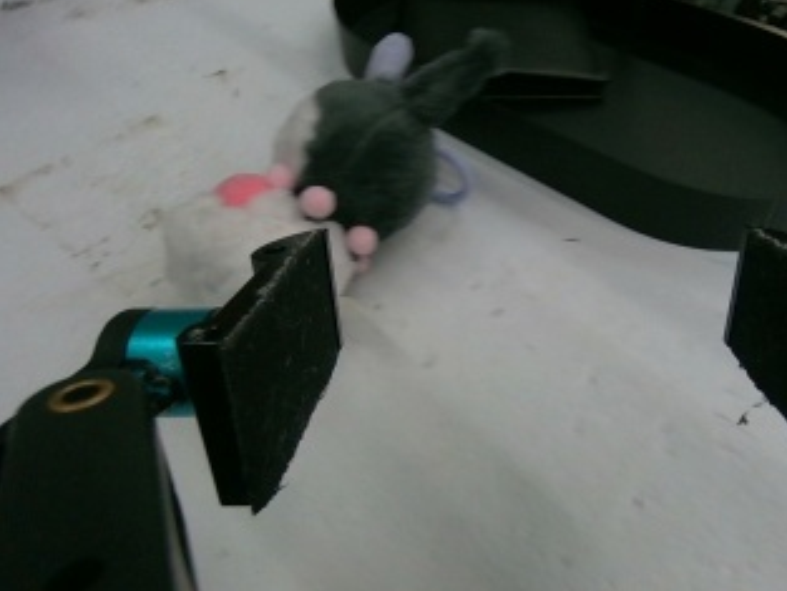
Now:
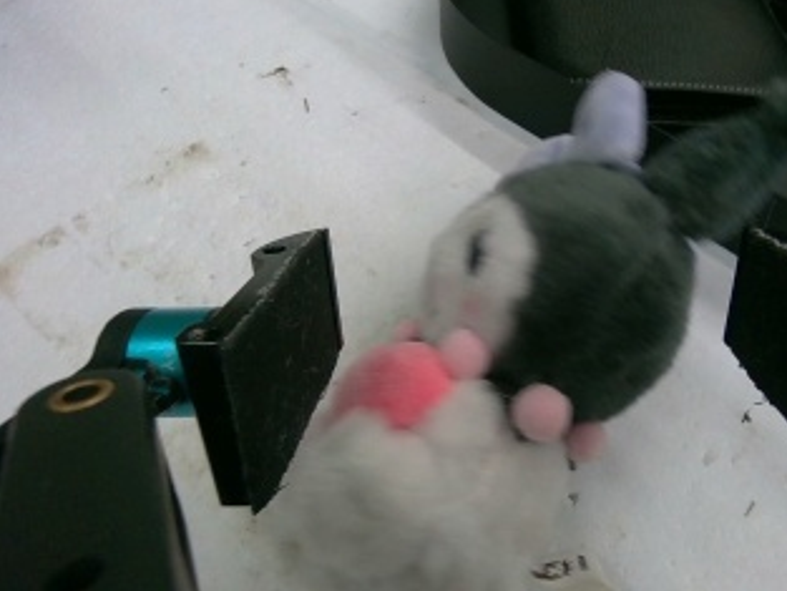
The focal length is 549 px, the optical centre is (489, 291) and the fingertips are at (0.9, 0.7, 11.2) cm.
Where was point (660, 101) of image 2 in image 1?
[498, 86]
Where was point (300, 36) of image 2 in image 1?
[237, 51]
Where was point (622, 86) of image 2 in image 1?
[397, 38]
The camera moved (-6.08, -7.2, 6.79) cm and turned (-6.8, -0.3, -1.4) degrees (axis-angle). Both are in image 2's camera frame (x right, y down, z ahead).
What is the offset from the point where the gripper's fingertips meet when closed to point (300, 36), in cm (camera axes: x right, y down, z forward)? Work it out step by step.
In image 1: (237, 51)
Lens distortion: small
With the camera's turn undone = (237, 51) rotated by (6.8, 0.3, 1.4) degrees = (232, -37)
Disparity in y = -37 − 36 = -73 px
Pixels from centre = -37 − 291 = -328 px
Depth = (focal length × move down − pixels from centre × move ahead) ÷ disparity = (549 × (-7.2) − (-328) × 6.79) ÷ (-73) = (-3952.8 − (-2227.12)) ÷ (-73) = -1725.68 ÷ (-73) = 23.6 cm
Right of the camera ≈ -8.2 cm
Down from the camera ≈ -11.1 cm
From the fingertips = (right, down, depth) − fingertips = (-8.2, -11.1, 23.6) − (0.9, 0.7, 11.2) = (-9.1, -11.8, 12.4) cm
Between the fingers? no
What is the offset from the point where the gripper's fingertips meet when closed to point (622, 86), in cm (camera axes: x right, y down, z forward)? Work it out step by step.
In image 1: (397, 38)
Lens distortion: small
With the camera's turn undone = (397, 38) rotated by (6.8, 0.3, 1.4) degrees = (401, -48)
Disparity in x = 401 − 622 = -221 px
Pixels from centre = 401 − 489 = -88 px
Depth = (focal length × move right − pixels from centre × move ahead) ÷ disparity = (549 × (-6.08) − (-88) × 6.79) ÷ (-221) = (-3337.92 − (-597.52)) ÷ (-221) = -2740.4 ÷ (-221) = 12.4 cm
Right of the camera = (x − centre x) × depth ÷ focal length = (622 − 489) × 12.4 ÷ 549 = 3.0 cm
Down from the camera = (y − centre y) × depth ÷ focal length = (86 − 291) × 12.4 ÷ 549 = -4.6 cm
From the fingertips = (right, down, depth) − fingertips = (3.0, -4.6, 12.4) − (0.9, 0.7, 11.2) = (2.1, -5.3, 1.2) cm
Between the fingers? no
